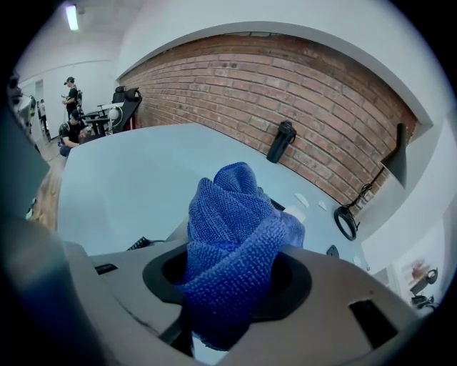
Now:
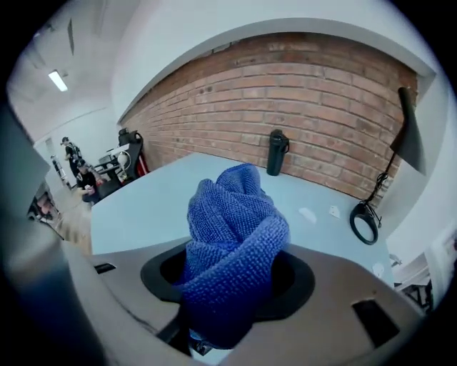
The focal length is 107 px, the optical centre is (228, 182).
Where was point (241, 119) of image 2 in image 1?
[256, 102]
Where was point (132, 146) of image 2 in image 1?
[127, 104]
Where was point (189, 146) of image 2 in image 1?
[191, 115]
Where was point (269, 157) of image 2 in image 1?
[272, 145]
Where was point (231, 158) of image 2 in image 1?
[234, 137]
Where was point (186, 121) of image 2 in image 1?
[197, 90]
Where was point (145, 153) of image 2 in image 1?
[137, 116]
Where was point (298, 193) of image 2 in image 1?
[293, 182]
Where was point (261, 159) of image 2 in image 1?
[264, 145]
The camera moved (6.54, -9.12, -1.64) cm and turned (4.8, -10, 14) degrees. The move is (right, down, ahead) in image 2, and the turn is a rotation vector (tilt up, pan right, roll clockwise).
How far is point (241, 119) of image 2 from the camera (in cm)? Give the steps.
Match in image 1: (256, 102)
Lens distortion: too large to triangulate
Depth ≈ 52.9 cm
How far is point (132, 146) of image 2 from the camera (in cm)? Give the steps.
Match in image 1: (127, 104)
Lens distortion: too large to triangulate
Depth ≈ 118.9 cm
